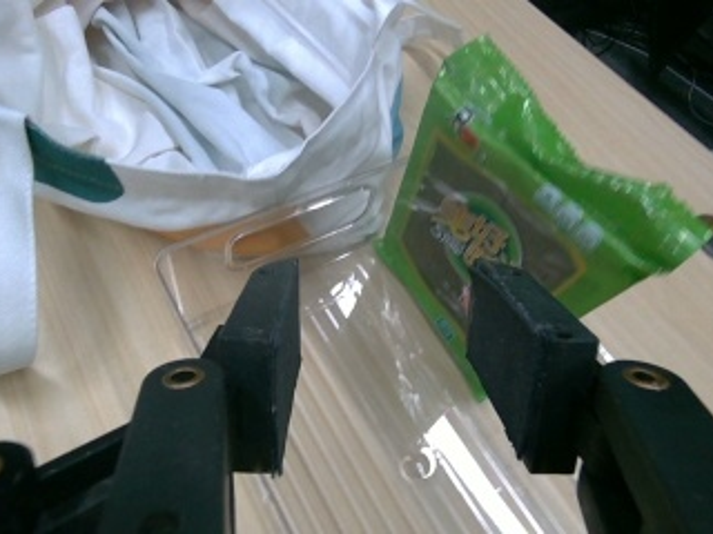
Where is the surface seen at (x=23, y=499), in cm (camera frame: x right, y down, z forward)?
(-4.0, 2.8, 5.6)

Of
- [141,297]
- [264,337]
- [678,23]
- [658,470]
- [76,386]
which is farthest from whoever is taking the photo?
[678,23]

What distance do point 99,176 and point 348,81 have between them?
152mm

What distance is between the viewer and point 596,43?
1.65 metres

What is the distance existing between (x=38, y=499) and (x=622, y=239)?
169 millimetres

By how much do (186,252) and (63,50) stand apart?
0.17 metres

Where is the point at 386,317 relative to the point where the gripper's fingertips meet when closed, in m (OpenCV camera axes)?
(0.012, 0.022, 0.180)

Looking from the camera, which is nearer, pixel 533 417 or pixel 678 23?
pixel 533 417

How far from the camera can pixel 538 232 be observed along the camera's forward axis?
0.611 ft

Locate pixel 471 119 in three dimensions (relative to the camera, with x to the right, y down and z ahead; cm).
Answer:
(4.5, -5.8, 19.0)

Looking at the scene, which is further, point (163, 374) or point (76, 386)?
point (76, 386)

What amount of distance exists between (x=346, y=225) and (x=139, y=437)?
23.5cm

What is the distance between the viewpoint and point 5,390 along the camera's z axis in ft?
0.77

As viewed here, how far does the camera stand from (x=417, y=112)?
39.4 cm

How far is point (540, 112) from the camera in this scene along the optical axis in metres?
0.18

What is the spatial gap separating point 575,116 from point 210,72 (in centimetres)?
30.9

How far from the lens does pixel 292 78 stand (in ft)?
1.11

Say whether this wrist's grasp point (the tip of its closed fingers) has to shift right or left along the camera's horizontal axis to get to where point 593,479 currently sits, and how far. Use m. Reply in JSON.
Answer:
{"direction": "right", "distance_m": 0.029}

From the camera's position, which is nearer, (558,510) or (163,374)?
(163,374)

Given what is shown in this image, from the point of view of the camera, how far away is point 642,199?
157mm

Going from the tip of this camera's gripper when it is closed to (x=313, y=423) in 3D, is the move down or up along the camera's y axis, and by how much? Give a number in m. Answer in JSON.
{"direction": "down", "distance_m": 0.074}

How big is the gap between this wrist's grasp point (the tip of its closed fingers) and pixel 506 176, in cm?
10.0

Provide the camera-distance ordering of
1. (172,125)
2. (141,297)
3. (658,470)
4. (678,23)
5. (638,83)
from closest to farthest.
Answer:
1. (658,470)
2. (141,297)
3. (172,125)
4. (678,23)
5. (638,83)

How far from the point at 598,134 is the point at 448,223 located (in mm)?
271

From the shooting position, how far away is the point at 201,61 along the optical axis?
36.4 centimetres

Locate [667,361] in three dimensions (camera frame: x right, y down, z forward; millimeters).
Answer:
(199, 61, 312)

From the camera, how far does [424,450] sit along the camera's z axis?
10.04 inches
